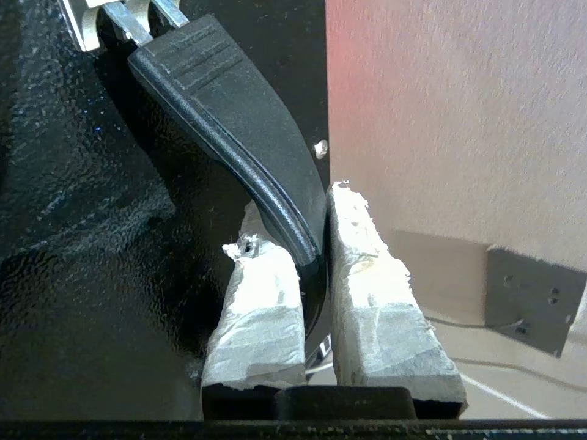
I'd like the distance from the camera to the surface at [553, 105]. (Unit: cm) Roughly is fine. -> 30 cm
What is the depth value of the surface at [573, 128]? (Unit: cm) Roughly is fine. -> 31 cm
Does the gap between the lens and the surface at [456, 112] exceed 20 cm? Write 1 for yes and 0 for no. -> 1
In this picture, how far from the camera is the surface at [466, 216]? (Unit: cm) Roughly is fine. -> 43 cm
